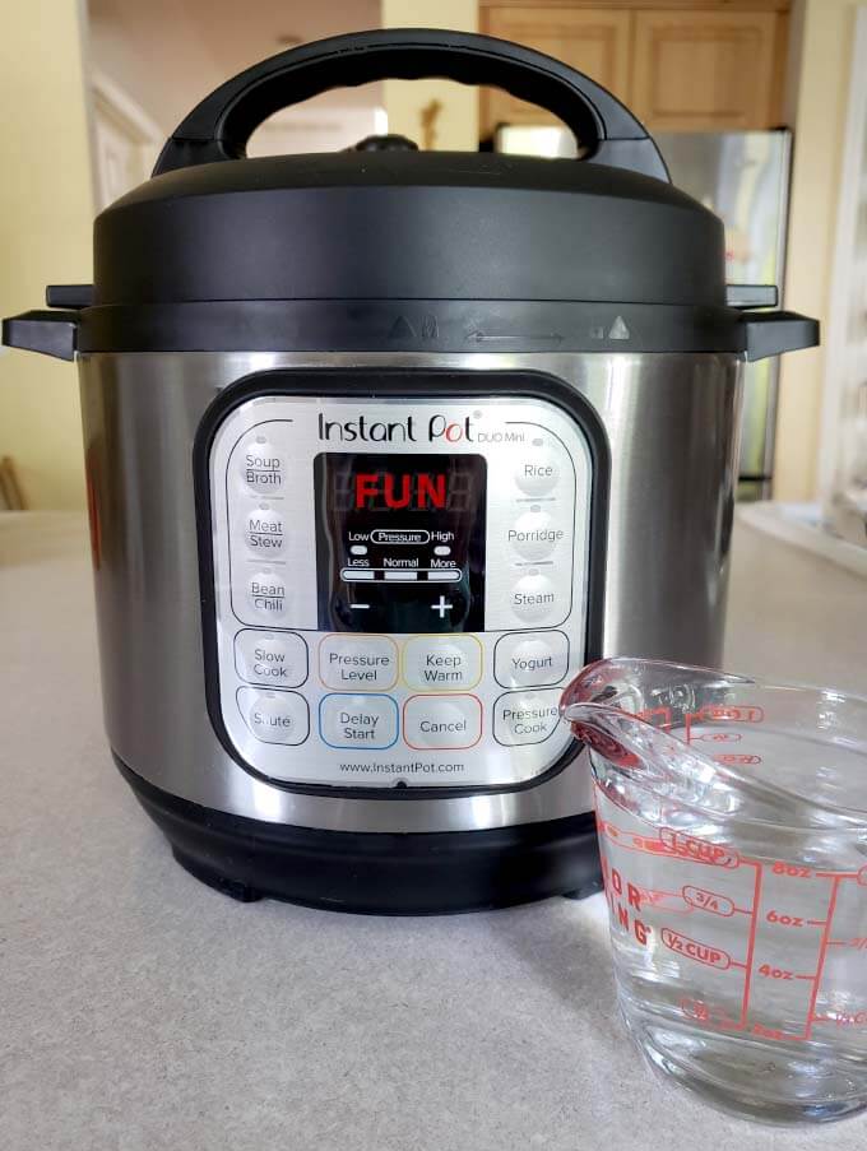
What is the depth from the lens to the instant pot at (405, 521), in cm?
32.3
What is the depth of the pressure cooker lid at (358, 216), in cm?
30.3
